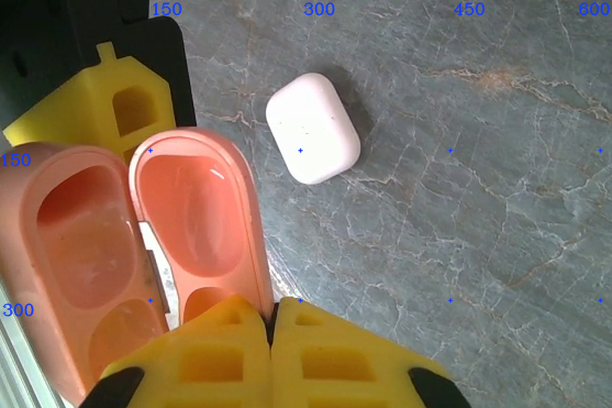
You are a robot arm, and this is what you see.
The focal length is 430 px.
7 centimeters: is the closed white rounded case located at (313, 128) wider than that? no
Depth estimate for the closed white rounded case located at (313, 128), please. 23.7 centimeters
